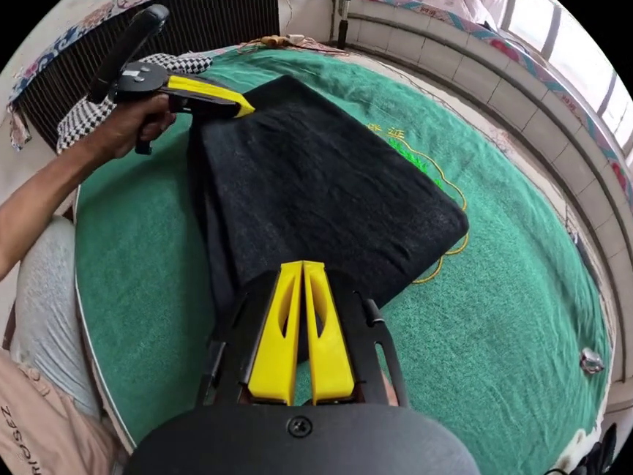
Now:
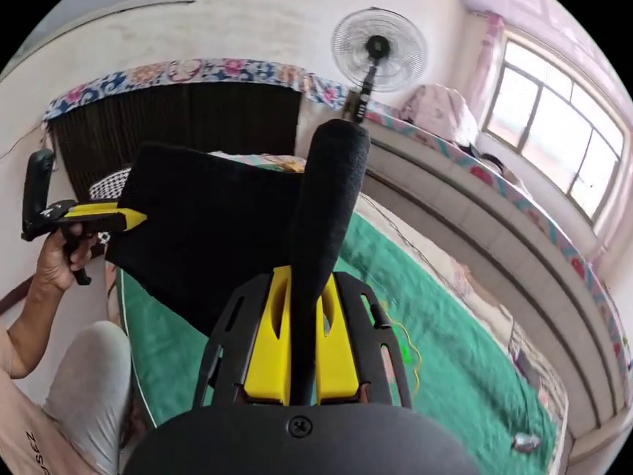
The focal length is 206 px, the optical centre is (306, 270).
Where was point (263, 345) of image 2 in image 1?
moved
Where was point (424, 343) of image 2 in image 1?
[465, 182]
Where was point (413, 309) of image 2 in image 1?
[442, 142]
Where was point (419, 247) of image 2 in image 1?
[440, 96]
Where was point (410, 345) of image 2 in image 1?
[446, 182]
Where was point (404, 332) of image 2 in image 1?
[435, 167]
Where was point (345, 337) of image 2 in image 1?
moved
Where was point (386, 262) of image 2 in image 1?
[396, 94]
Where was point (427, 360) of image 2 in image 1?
[474, 203]
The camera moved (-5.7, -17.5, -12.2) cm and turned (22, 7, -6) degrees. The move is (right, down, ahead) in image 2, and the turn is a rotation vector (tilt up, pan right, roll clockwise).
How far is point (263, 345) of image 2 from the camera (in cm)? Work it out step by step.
Same point in image 1: it moved, so can't triangulate
Depth ≈ 7.3 cm
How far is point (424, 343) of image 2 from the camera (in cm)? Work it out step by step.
Same point in image 1: (465, 182)
Lens distortion: too large to triangulate
Depth ≈ 41.9 cm
